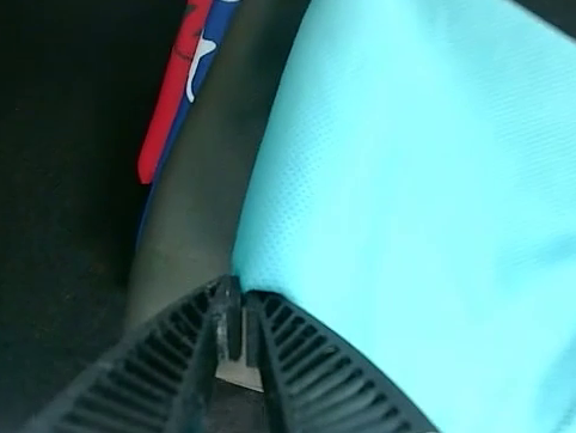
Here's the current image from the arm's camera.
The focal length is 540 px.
Checking: how far is point [155, 195] from my camera right now (centimeters)?

19.6

How far is the dark grey shirt near [210, 180] from me, looking through this camera (centimeters)?

19.7

Please compute the straight-line distance between the red shirt near [182, 72] and the dark grey shirt near [210, 180]. (in centimeters)

5.4

How far into the scene is the red shirt near [182, 72], counting from the camera (centimeters)?

22.1

How far does point [51, 105] lie from the point of view of this shot (centimeters)?

23.7

Of point [106, 266] and point [203, 330], which has the smaller depth?

point [203, 330]

